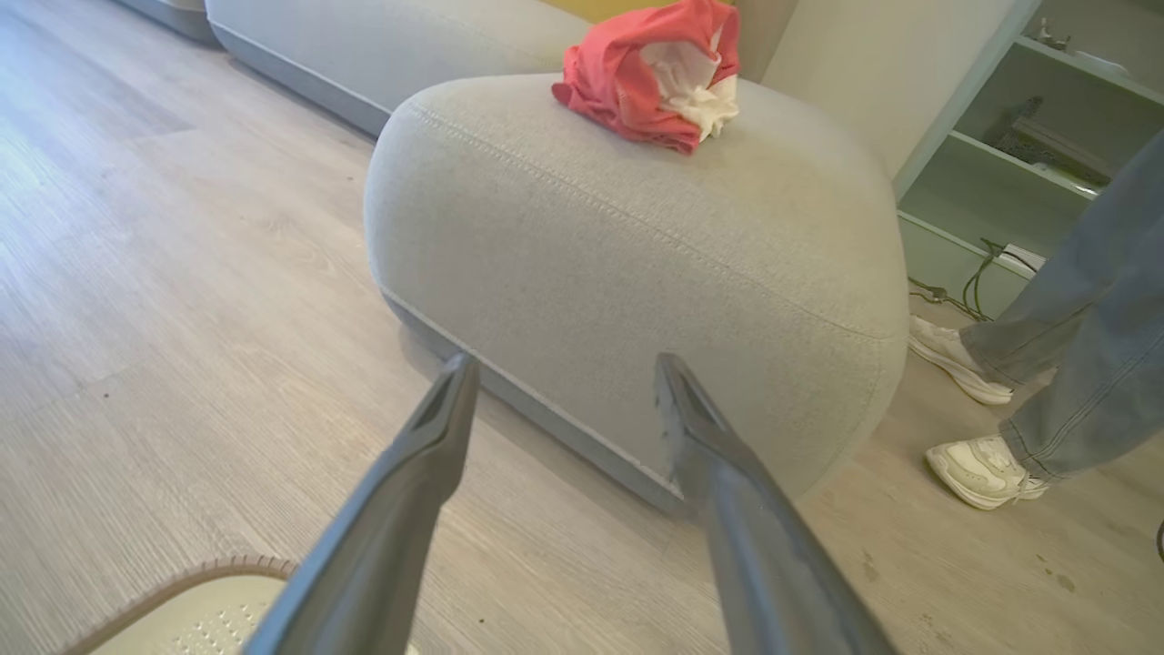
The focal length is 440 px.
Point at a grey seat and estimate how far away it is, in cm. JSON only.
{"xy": [637, 265], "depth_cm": 37.1}
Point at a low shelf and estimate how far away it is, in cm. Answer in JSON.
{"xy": [1028, 173], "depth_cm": 120.3}
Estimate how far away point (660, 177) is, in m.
0.39
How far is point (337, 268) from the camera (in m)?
0.74
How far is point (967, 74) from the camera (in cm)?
130.2
